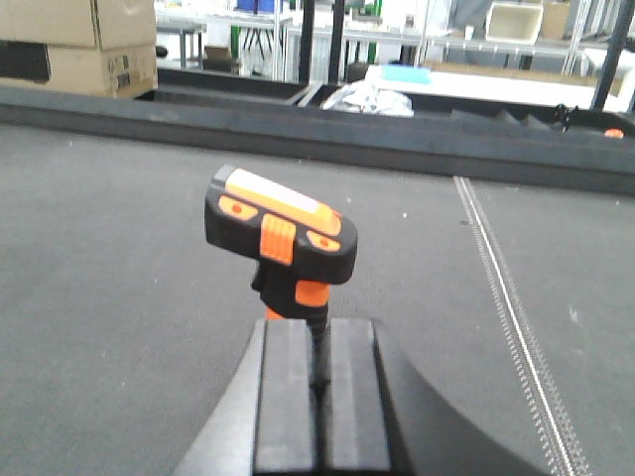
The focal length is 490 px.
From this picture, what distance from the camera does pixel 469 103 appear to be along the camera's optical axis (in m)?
1.919

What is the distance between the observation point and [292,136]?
947 mm

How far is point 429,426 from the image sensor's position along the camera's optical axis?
8.1cm

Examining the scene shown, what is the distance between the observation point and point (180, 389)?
0.404m

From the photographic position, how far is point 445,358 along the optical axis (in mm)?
463

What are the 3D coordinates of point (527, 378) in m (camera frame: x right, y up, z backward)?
(0.192, -0.139, -0.445)

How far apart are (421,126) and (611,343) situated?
727 mm

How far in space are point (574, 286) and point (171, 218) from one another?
20.70 inches

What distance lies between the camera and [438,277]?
59.5 cm

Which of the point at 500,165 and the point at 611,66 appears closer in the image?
the point at 500,165

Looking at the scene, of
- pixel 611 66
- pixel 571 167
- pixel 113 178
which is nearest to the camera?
pixel 113 178

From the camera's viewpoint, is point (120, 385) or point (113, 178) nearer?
point (120, 385)

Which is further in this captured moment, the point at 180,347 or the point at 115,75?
the point at 115,75

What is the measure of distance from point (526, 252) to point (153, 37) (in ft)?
3.221

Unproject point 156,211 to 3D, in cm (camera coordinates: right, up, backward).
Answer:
(-22.3, 1.6, -70.7)

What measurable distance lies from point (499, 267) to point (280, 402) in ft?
1.927

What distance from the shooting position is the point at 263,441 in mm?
80

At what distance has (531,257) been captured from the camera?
2.146ft

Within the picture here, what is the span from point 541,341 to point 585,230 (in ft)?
1.067

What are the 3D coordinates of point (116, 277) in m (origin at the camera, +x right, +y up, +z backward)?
(-0.216, -0.060, -0.548)

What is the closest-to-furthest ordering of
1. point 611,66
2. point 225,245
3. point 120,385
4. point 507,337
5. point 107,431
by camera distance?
point 225,245, point 107,431, point 120,385, point 507,337, point 611,66

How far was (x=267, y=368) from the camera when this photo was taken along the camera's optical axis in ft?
0.325

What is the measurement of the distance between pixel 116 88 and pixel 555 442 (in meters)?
1.014
